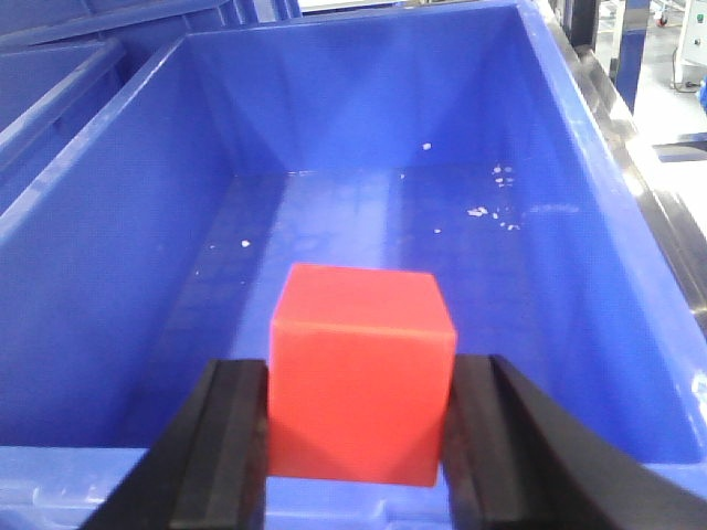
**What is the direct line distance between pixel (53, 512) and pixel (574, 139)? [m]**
Around 0.306 m, point to point.

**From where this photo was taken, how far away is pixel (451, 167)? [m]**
Pixel (451, 167) sits about 0.604 m away.

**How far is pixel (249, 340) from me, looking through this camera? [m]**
It's 0.452 m away.

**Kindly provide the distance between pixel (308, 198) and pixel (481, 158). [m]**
It's about 0.193 m.

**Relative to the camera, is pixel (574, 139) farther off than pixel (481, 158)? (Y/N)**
N

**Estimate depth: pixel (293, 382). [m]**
0.104 m from the camera.

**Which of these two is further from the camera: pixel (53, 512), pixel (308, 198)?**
Pixel (308, 198) is farther.

